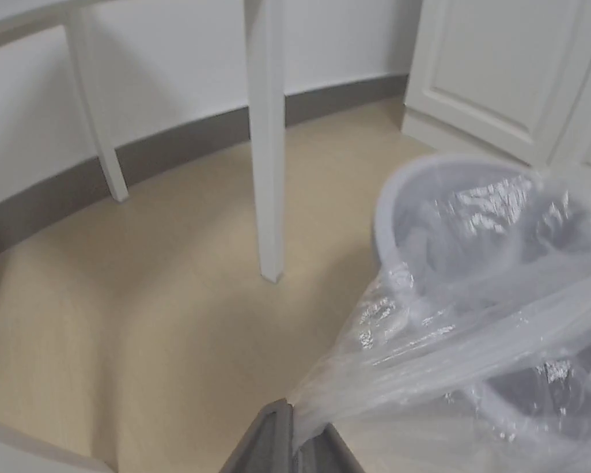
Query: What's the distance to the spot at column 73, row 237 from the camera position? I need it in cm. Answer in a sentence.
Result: That's 47.6cm.
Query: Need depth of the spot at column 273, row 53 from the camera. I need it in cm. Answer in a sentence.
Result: Its depth is about 23.3cm.
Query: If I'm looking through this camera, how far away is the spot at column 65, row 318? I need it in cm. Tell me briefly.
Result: About 35.4cm from the camera.
